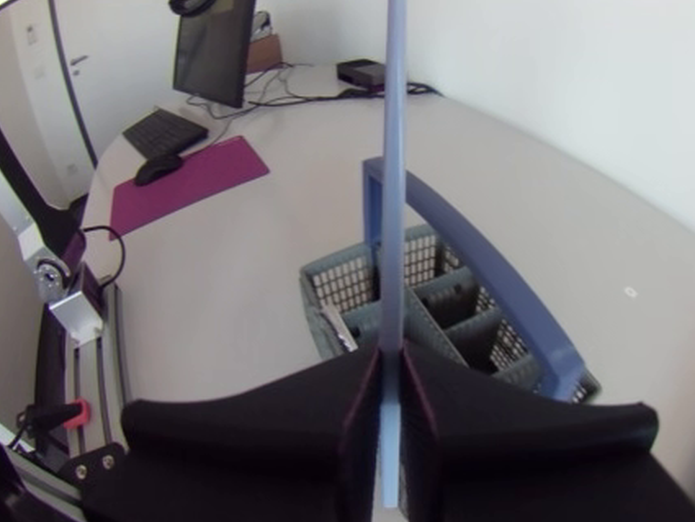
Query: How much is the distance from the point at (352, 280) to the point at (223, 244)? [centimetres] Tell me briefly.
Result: Somewhere around 28.6 cm.
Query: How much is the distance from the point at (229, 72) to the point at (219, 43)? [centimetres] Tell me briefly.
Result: Somewhere around 12.8 cm.
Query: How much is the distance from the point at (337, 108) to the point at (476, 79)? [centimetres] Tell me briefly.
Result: Somewhere around 37.8 cm.
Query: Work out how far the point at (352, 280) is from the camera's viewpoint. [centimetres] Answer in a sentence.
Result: The camera is 35.5 cm from the point at (352, 280).
